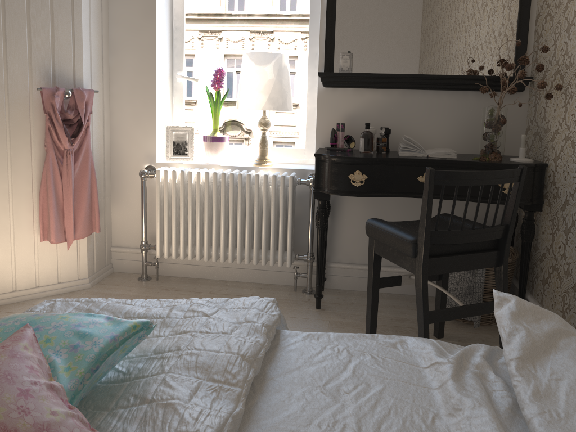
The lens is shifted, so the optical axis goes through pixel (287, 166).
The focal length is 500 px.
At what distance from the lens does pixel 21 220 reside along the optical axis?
256 centimetres

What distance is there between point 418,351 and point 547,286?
1406mm

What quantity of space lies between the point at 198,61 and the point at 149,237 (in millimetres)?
1129

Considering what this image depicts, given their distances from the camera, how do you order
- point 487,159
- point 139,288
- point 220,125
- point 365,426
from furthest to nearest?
point 220,125 → point 139,288 → point 487,159 → point 365,426

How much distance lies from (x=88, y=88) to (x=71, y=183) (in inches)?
20.8

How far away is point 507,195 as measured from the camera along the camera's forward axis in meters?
1.89

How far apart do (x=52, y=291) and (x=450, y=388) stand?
92.1 inches

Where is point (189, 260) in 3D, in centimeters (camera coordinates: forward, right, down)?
(284, -56, 54)

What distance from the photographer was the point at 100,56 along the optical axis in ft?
9.29

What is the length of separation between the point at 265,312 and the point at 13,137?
1.89 meters

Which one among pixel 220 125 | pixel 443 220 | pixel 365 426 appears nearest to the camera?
pixel 365 426

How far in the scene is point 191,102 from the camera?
316cm

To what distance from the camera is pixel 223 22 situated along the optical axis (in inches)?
121

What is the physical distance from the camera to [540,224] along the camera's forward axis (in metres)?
2.40

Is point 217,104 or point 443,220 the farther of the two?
point 217,104

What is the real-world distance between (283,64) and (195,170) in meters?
0.78

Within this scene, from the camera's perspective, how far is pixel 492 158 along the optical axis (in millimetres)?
2376

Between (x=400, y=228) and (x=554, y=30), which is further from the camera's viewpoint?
(x=554, y=30)

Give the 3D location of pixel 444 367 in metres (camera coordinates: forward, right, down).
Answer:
(1.07, 0.34, 0.43)

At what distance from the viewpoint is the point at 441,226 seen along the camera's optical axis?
2094mm

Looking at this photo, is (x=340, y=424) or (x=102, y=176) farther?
(x=102, y=176)

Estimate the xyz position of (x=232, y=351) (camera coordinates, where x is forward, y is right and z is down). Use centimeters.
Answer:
(103, -11, 38)

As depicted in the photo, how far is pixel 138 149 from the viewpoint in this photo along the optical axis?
2.97 metres
